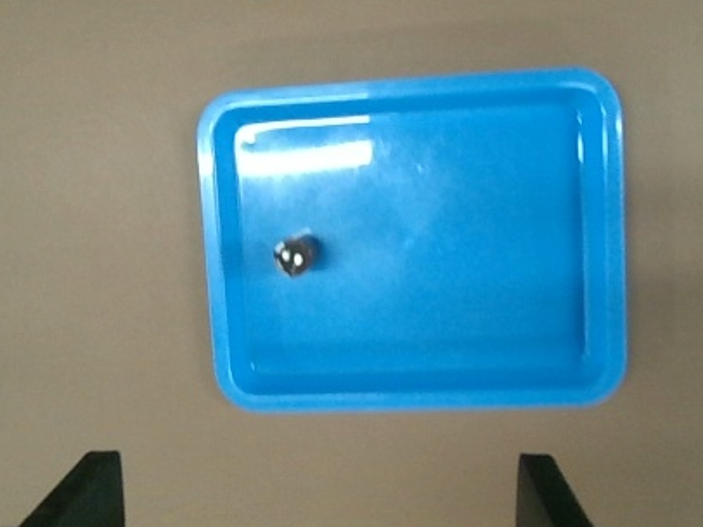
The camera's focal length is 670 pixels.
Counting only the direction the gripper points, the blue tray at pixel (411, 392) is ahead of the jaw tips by 0.38m.
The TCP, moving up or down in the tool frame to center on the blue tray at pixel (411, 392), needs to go 0.10m down.
